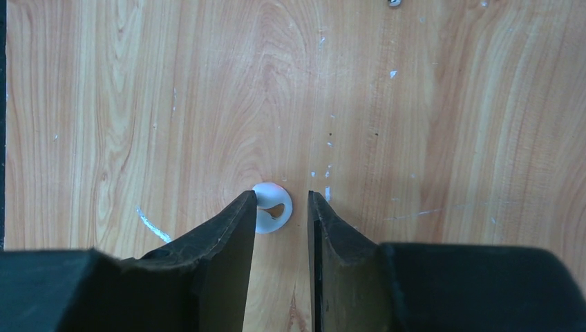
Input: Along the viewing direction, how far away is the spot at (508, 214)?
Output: About 146 mm.
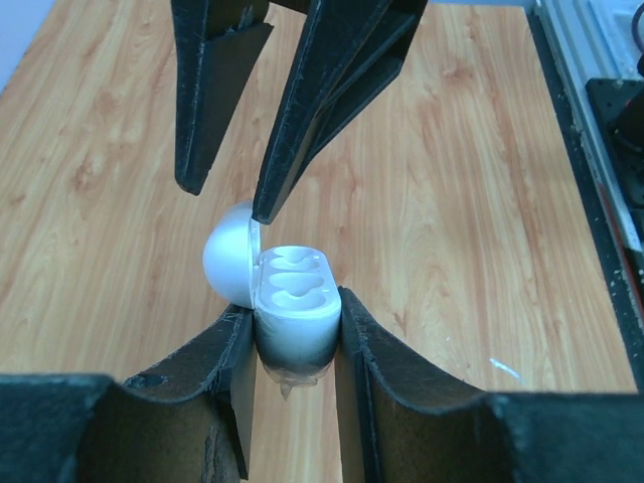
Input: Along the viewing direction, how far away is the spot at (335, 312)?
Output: About 115 mm.
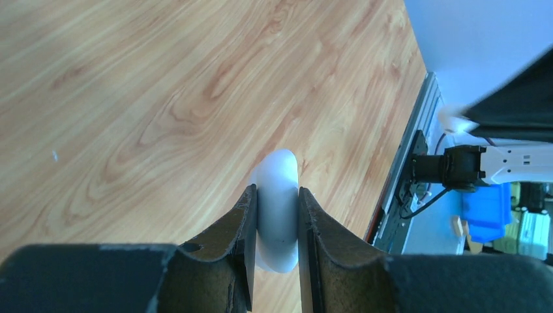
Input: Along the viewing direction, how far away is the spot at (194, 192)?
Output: About 272 mm.
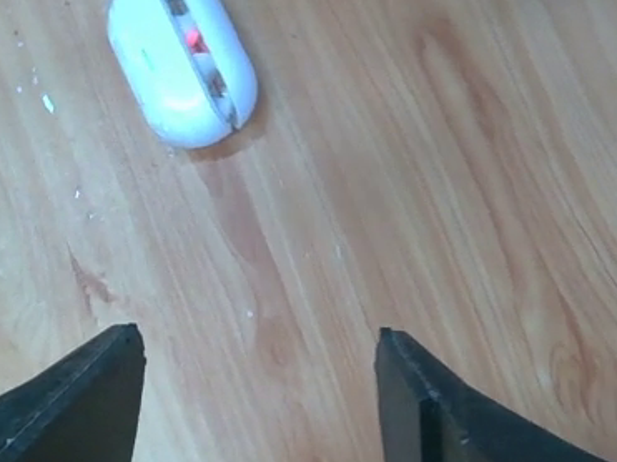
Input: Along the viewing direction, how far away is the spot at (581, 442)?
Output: About 257 mm.
